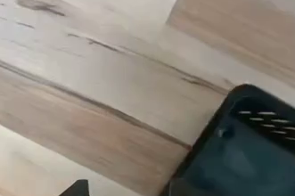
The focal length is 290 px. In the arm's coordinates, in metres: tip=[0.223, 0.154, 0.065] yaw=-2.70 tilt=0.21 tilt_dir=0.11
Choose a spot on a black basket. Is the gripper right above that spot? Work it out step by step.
Black basket: at (278, 194)
Spot straight below the gripper: (147, 138)
Error right in the image ≈ 0.080 m
Error up in the image ≈ -0.031 m
Image right, in the arm's axes = (cos(yaw), sin(yaw)) = (cos(-2.70), sin(-2.70)) = (-0.904, -0.427)
Image up, in the arm's axes = (-sin(yaw), cos(yaw)) = (0.427, -0.904)
Move = error right · image right + error up · image up = 0.080 · (-0.904, -0.427) + (-0.031) · (0.427, -0.904) = (-0.086, -0.006) m
Target = tip + move = (0.223, 0.154) + (-0.086, -0.006) = (0.137, 0.148) m
Length of the move = √((-0.086)² + (-0.006)²) = 0.086 m
Lined up (within 0.02 m)? 0.086 ≥ 0.02, so no
